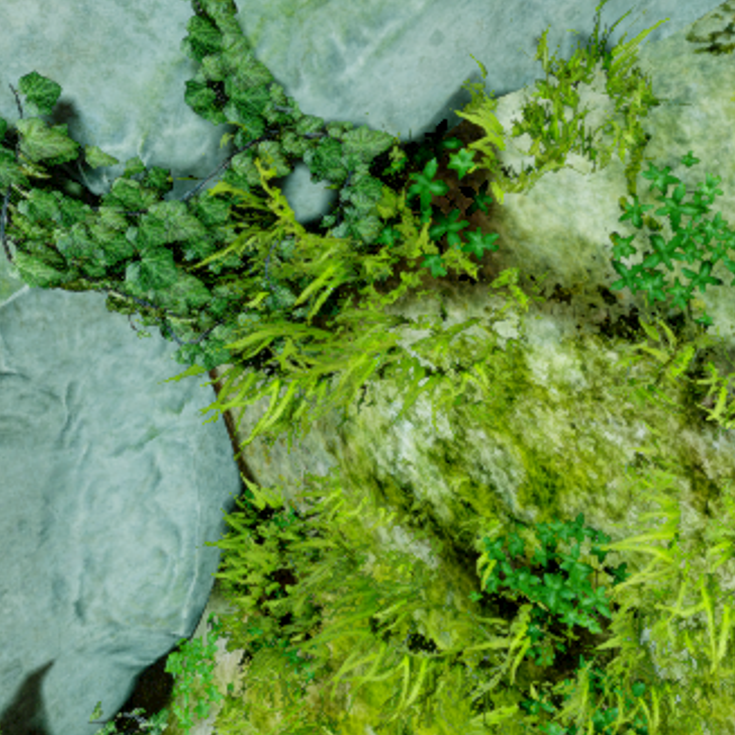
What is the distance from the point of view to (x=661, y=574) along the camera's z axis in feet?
9.03

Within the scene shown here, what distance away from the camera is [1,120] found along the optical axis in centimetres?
236

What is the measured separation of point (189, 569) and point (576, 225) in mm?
3064

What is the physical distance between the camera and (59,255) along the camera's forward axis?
2.75m

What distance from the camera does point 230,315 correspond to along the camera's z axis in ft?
10.2

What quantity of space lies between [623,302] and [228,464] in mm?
2645

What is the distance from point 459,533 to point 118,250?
6.35 ft

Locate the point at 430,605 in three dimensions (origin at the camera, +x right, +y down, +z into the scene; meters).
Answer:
(0.29, 1.05, 3.52)

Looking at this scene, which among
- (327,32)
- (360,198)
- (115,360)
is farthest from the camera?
(115,360)

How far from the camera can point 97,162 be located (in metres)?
2.59

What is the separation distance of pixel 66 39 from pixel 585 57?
2.02 metres

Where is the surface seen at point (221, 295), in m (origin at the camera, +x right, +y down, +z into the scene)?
(-0.64, -0.34, 3.14)

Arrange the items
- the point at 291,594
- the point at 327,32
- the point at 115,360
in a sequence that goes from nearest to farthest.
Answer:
the point at 327,32
the point at 115,360
the point at 291,594

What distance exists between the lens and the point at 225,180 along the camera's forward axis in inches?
109

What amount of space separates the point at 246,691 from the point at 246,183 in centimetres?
295

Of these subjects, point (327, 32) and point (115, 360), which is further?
point (115, 360)

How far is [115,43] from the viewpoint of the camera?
2549 mm

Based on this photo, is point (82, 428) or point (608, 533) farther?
point (82, 428)

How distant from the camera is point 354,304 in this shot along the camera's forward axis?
128 inches

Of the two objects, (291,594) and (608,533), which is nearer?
(608,533)

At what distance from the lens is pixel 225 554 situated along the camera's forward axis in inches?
173

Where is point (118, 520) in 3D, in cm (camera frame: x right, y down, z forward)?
(-140, 81, 425)

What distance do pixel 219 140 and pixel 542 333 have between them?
156 cm
